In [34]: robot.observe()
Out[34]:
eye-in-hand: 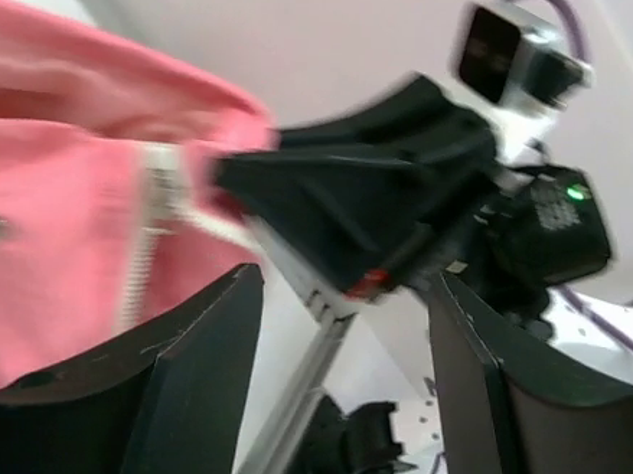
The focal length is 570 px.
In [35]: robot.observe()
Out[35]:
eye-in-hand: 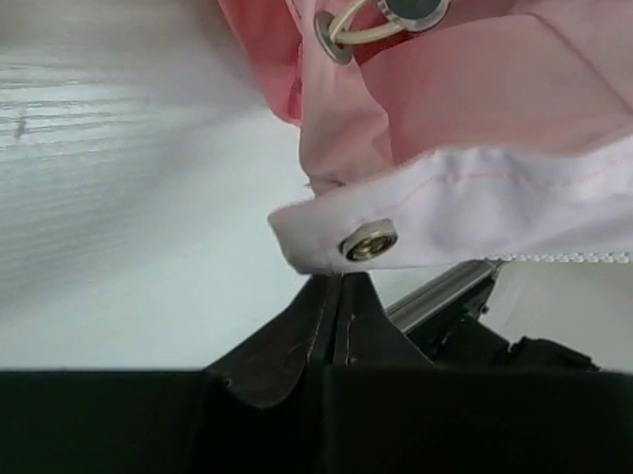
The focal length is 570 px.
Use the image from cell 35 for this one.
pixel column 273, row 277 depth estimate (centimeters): 28.8
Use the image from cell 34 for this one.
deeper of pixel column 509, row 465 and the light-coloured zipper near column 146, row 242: light-coloured zipper near column 146, row 242
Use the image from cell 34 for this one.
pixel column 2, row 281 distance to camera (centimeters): 20.3
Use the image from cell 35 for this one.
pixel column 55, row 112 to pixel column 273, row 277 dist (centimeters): 14.8
